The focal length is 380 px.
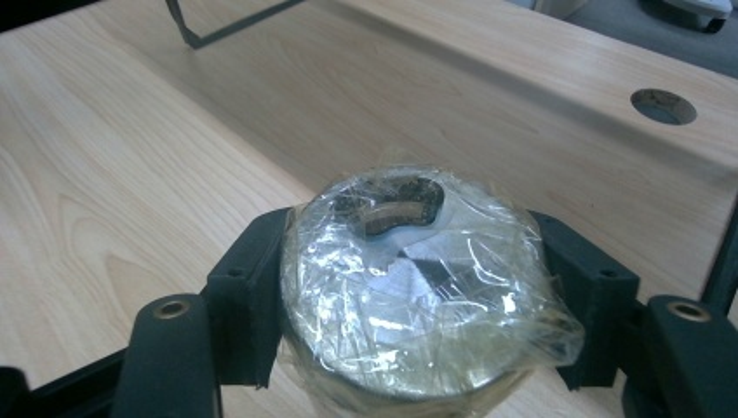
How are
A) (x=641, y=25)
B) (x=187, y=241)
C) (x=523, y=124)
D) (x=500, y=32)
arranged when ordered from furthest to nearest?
(x=641, y=25)
(x=500, y=32)
(x=523, y=124)
(x=187, y=241)

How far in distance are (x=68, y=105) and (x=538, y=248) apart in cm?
58.0

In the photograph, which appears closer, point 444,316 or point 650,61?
point 444,316

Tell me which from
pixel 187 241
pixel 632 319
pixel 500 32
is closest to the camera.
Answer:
pixel 632 319

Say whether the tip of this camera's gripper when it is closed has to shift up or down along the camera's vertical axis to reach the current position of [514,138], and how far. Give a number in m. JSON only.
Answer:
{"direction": "up", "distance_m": 0.086}

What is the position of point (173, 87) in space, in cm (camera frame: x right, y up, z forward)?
(-25.4, 15.9, 49.1)

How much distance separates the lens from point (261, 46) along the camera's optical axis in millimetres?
550

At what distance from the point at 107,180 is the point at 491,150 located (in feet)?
1.333

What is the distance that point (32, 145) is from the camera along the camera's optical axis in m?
0.423

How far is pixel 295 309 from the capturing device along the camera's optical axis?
7.9 cm

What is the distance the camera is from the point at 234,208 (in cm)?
36.6

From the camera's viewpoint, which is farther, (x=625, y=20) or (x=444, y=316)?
(x=625, y=20)

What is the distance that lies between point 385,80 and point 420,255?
1.447 ft

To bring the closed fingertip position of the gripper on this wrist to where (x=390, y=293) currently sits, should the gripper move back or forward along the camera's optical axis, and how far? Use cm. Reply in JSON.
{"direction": "back", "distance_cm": 2.9}

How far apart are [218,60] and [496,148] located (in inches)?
15.58

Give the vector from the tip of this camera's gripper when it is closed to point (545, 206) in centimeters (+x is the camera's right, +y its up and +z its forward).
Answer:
(15.8, 1.0, 24.5)

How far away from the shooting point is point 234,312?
0.071 meters

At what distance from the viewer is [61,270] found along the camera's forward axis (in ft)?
1.067

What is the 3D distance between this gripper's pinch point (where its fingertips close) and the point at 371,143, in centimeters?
31.6

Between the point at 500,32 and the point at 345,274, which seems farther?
the point at 500,32

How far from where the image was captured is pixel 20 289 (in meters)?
0.314

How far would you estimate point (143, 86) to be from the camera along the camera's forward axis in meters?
0.494

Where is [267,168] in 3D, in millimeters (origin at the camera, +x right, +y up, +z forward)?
(-107, 44, 399)

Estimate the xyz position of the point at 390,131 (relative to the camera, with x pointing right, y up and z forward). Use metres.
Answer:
(0.025, 0.089, 0.431)

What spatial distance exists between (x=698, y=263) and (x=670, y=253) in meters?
0.021

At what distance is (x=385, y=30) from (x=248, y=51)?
0.205 metres

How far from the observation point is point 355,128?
436 mm
